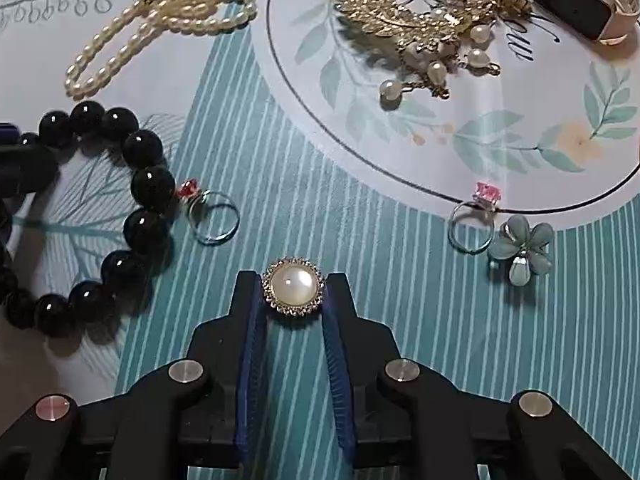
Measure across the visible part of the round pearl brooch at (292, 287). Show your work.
True span ≈ 1.8 cm
Edges: (292, 258), (292, 317)
Apparent span = 317 - 258 = 59 px
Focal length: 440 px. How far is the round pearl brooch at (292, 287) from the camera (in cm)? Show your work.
Distance = focal length × true span / apparent span = 440 × 1.8 / 59 = 13.4 cm
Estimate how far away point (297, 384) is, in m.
0.120
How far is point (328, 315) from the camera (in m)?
0.106
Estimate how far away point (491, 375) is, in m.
0.114
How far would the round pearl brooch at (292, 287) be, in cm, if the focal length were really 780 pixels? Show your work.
Distance = focal length × true span / apparent span = 780 × 1.8 / 59 = 23.8 cm
